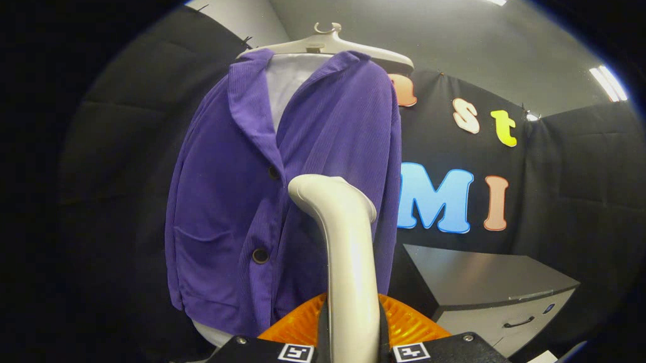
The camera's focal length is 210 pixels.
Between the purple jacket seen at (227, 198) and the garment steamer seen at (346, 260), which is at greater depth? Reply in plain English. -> Measured from the camera, the farther of the purple jacket seen at (227, 198) and the garment steamer seen at (346, 260) is the purple jacket.
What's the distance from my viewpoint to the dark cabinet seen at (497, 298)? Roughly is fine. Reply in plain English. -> The distance between the camera and the dark cabinet seen at (497, 298) comes out to 0.19 meters.
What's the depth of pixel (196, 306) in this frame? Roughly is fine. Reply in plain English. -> Pixel (196, 306) has a depth from the camera of 0.24 meters.
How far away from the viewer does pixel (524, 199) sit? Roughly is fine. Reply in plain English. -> Seen from the camera, pixel (524, 199) lies at a depth of 0.66 meters.
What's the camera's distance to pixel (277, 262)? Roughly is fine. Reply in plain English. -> Pixel (277, 262) lies at roughly 0.24 meters from the camera.
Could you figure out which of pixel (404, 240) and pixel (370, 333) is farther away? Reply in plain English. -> For pixel (404, 240) versus pixel (370, 333), the deeper object is pixel (404, 240).
